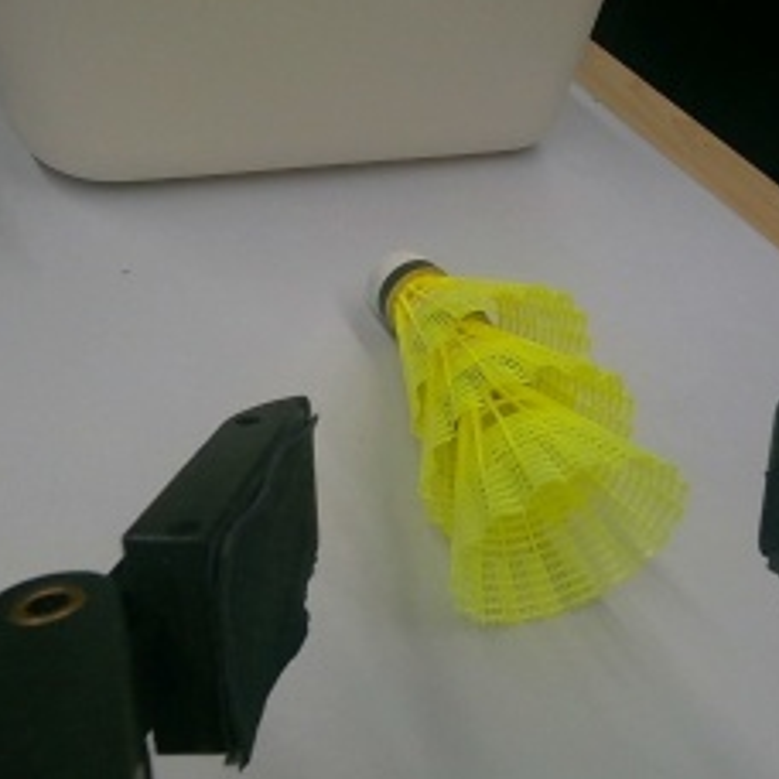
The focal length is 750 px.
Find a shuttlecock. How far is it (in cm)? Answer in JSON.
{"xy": [524, 452], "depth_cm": 18.2}
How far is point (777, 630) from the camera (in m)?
0.225
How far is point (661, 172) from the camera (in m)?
0.403
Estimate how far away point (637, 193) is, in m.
0.382
